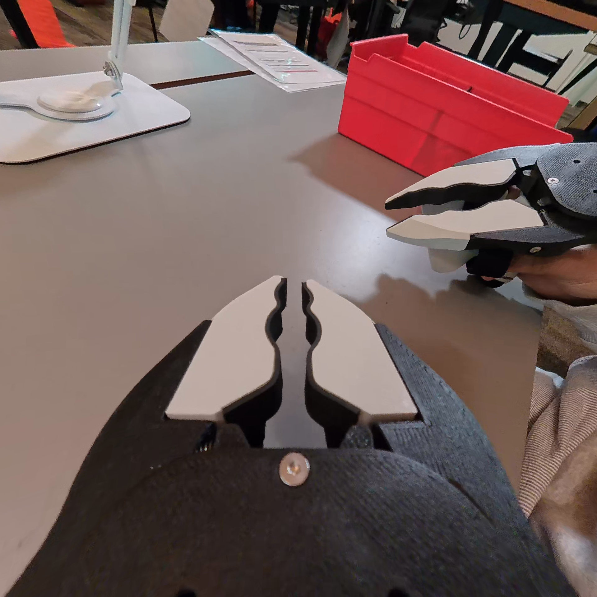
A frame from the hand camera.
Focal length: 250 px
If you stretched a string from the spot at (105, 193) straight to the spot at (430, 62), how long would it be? 54.6 centimetres
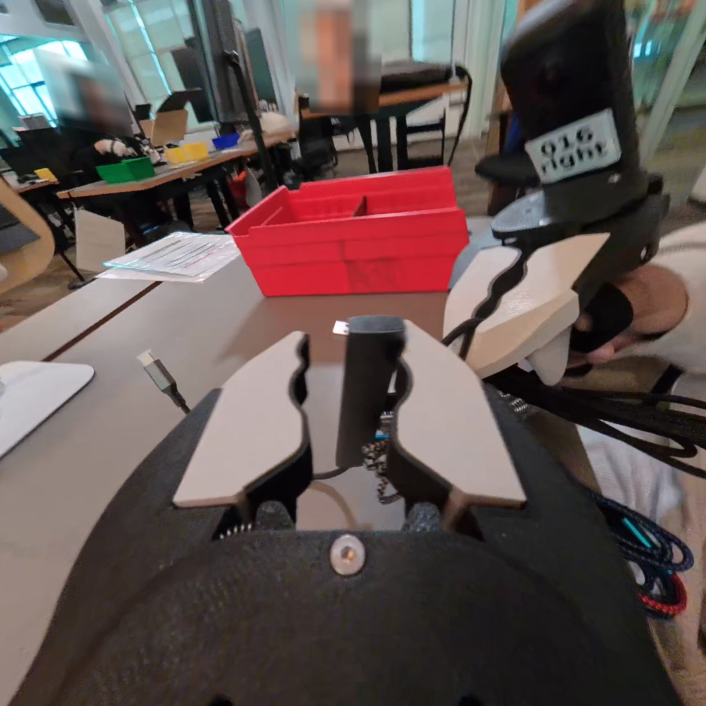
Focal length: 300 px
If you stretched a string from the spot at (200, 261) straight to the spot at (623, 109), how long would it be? 61.9 centimetres
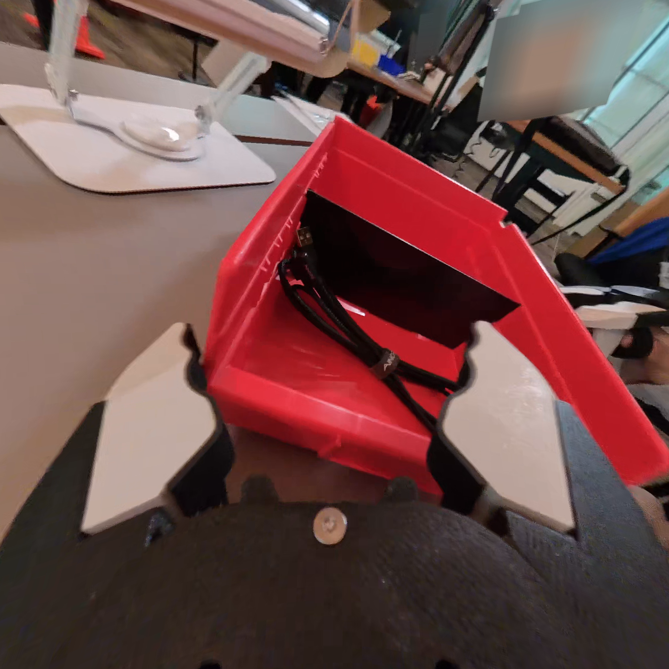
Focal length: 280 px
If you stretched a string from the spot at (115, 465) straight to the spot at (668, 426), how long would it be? 54.1 centimetres
